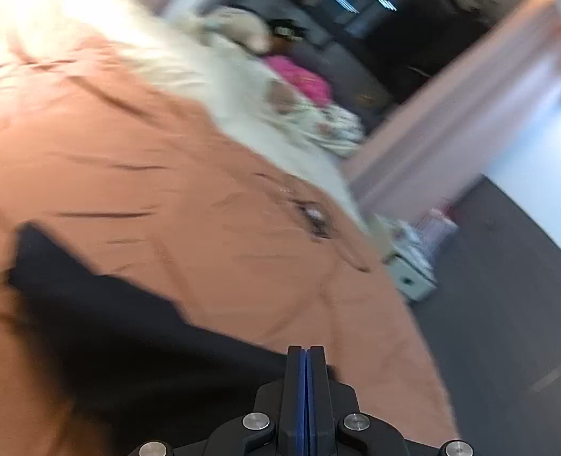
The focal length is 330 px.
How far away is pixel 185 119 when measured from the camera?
0.759 m

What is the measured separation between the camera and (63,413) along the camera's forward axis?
201 millimetres

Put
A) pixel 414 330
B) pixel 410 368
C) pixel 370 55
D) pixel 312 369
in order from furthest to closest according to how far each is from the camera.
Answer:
pixel 370 55 → pixel 414 330 → pixel 410 368 → pixel 312 369

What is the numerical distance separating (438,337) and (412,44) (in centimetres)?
209.1

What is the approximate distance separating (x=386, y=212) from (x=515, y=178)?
854 mm

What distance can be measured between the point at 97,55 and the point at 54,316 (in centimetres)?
73.3

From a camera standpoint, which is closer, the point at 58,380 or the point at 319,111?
the point at 58,380

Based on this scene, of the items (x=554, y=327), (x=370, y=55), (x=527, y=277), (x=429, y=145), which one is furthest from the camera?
(x=370, y=55)

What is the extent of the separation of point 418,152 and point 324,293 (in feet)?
4.194

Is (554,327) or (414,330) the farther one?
(554,327)

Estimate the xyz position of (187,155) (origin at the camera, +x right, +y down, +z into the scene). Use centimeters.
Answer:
(-19.1, -15.1, 65.0)

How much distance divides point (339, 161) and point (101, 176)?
4.873ft

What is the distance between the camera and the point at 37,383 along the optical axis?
202 millimetres

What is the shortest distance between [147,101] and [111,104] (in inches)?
4.55

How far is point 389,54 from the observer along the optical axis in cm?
219.2

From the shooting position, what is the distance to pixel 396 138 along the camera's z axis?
1582 mm

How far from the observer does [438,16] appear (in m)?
1.972

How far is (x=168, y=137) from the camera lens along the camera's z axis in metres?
0.650

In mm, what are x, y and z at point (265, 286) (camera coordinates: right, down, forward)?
(-25, 98, 553)

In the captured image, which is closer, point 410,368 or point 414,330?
point 410,368

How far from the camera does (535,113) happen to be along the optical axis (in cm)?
149.4

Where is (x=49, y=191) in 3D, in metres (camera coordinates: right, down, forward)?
(-0.304, -0.058, 0.355)

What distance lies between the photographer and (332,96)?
176.9 centimetres
